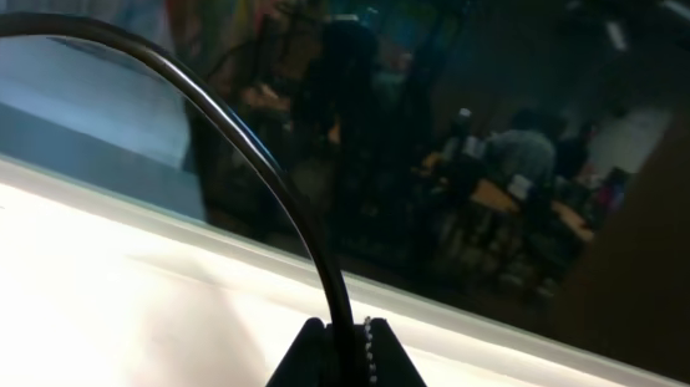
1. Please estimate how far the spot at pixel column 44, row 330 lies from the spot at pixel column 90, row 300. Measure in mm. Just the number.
39
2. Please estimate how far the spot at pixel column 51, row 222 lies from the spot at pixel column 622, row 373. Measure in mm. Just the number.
626
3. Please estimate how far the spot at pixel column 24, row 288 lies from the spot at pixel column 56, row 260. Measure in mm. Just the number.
35
